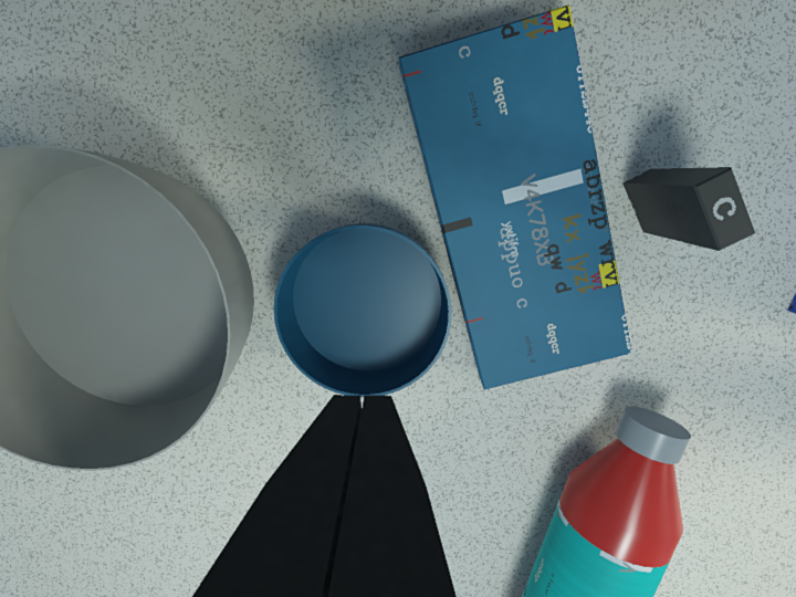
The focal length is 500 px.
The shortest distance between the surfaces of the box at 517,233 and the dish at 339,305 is 5 millimetres.
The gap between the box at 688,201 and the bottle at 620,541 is 85 millimetres.
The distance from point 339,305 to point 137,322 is 107 millimetres.
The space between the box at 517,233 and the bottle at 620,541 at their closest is 27 millimetres.
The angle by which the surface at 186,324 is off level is 0°.
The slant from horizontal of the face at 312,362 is 86°.
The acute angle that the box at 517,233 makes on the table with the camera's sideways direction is 74°.
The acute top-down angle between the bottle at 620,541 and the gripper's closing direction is 76°.
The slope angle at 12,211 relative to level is 80°.
